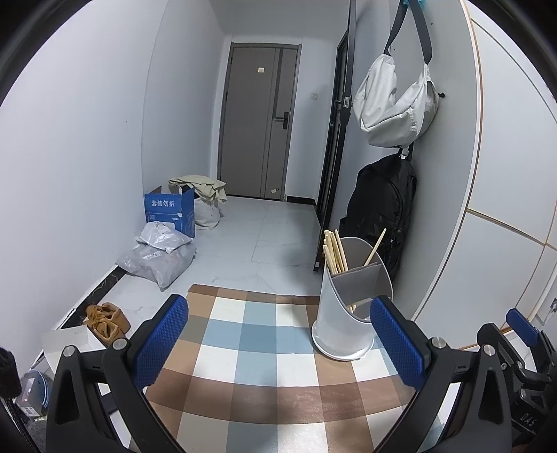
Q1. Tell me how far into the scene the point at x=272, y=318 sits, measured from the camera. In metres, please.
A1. 0.391 metres.

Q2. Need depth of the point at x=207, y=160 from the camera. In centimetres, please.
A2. 229.5 centimetres.

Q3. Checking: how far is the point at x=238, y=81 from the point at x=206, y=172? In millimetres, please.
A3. 1201 millimetres.

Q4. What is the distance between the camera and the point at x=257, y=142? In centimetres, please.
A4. 236.9 centimetres.

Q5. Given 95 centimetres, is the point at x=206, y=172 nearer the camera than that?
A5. No.

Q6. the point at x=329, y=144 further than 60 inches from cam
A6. Yes.

